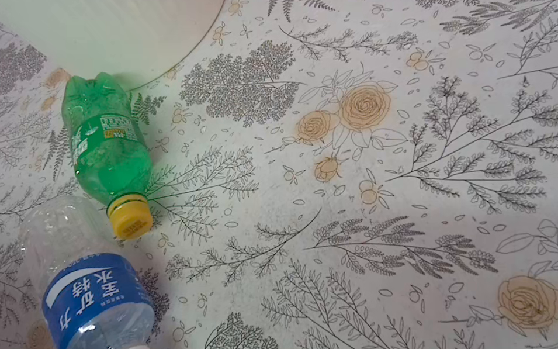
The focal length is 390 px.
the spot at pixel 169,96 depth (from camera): 39.6 cm
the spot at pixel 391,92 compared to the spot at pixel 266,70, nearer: the spot at pixel 391,92
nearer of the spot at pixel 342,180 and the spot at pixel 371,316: the spot at pixel 371,316
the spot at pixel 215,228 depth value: 30.7 cm
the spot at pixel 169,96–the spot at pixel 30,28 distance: 13.1 cm
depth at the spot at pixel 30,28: 34.5 cm
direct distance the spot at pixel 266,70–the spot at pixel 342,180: 13.3 cm
